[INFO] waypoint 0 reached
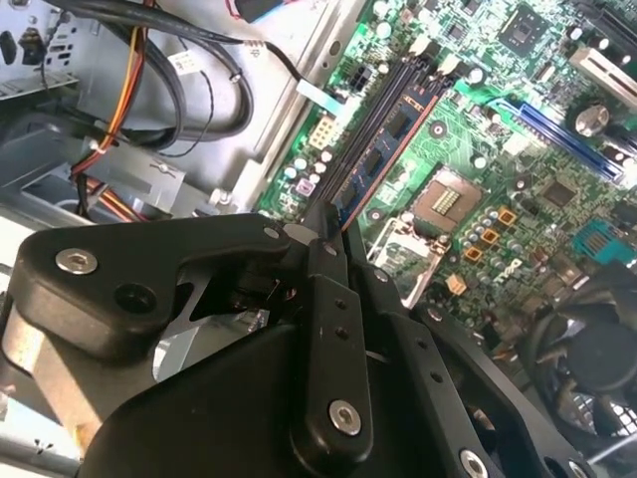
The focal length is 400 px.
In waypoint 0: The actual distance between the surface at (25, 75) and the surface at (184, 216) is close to 117 millimeters.
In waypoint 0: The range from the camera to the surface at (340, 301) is 93 millimeters.
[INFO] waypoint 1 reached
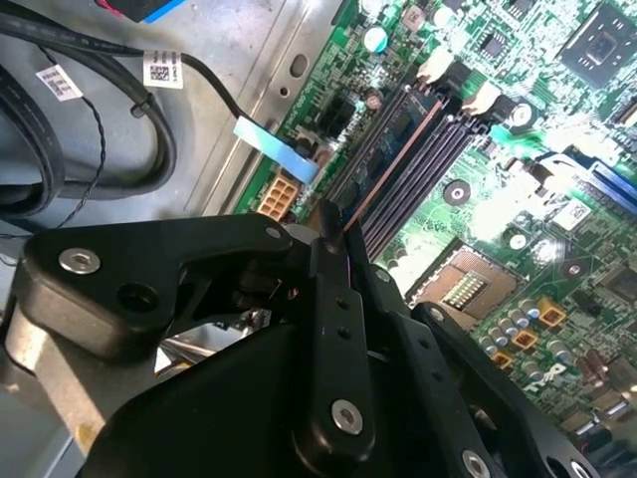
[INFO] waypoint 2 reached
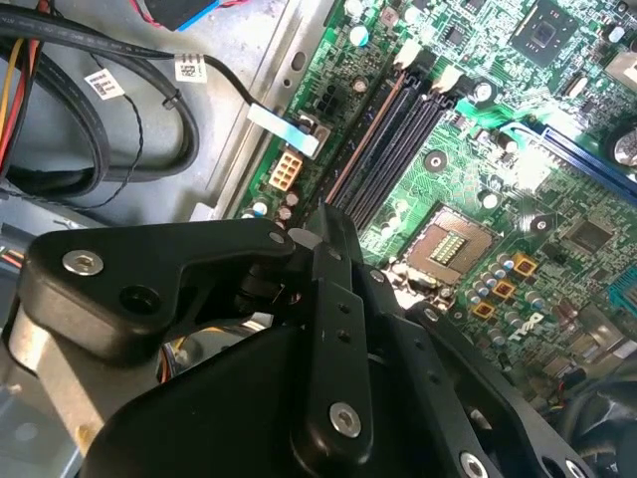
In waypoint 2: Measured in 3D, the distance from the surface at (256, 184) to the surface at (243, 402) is 158 millimeters.
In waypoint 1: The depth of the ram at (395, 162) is 159 millimeters.
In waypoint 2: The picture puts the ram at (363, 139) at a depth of 166 millimeters.
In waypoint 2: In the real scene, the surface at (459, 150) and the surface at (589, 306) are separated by 139 millimeters, point to point.
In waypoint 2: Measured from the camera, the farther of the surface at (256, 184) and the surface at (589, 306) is the surface at (589, 306).
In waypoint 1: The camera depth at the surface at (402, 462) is 67 millimeters.
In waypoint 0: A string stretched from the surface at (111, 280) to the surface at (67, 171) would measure 215 millimeters.
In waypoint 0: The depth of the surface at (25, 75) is 221 millimeters.
